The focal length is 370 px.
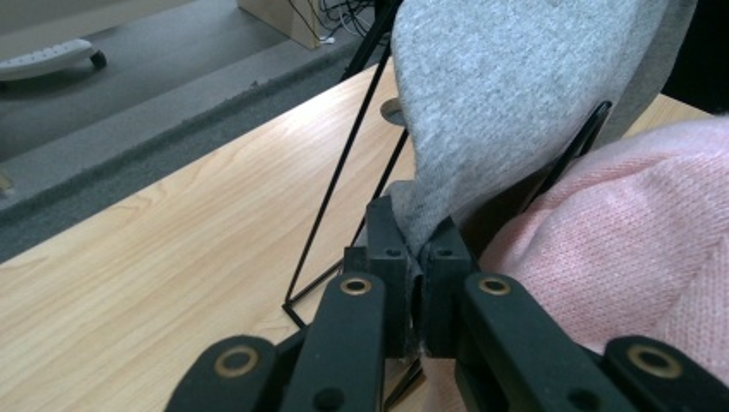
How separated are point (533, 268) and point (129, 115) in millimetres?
1466

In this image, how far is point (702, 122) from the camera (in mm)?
110

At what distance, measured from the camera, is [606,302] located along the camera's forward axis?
0.312 ft

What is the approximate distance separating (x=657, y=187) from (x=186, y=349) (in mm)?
261

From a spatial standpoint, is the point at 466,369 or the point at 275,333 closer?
the point at 466,369

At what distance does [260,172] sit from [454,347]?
0.952ft

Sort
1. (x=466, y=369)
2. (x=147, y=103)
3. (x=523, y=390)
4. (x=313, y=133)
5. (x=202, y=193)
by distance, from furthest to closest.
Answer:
(x=147, y=103) > (x=313, y=133) > (x=202, y=193) > (x=466, y=369) > (x=523, y=390)

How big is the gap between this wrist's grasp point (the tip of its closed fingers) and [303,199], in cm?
21.8

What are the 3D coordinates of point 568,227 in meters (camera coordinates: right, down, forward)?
(0.060, 0.007, 0.108)

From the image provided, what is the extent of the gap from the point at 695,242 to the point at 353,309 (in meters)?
0.08

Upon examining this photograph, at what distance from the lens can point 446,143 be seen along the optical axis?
85 millimetres

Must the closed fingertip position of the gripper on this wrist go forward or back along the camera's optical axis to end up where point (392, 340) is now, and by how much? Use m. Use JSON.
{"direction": "back", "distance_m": 0.033}

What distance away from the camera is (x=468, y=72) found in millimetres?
90

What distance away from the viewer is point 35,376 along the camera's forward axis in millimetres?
230

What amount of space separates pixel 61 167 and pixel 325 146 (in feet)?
3.80

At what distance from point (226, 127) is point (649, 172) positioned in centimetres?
128.7

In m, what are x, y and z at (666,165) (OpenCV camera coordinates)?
(0.081, -0.011, 0.098)

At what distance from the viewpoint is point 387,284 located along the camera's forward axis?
0.264 feet

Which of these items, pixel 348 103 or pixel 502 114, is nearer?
pixel 502 114

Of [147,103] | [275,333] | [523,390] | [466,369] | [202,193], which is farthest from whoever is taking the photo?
[147,103]

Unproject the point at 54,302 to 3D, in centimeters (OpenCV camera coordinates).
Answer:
(-21.7, 6.9, 25.9)

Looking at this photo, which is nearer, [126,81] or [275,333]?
[275,333]

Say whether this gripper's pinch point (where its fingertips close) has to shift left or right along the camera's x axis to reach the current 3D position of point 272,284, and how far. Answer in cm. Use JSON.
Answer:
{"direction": "left", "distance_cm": 7.7}

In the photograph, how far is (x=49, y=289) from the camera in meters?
0.27

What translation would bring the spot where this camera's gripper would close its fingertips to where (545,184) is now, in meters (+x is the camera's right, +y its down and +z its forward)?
(0.050, -0.014, 0.011)

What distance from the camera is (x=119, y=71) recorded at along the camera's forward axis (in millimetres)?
1420

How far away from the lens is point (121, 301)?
0.26 meters
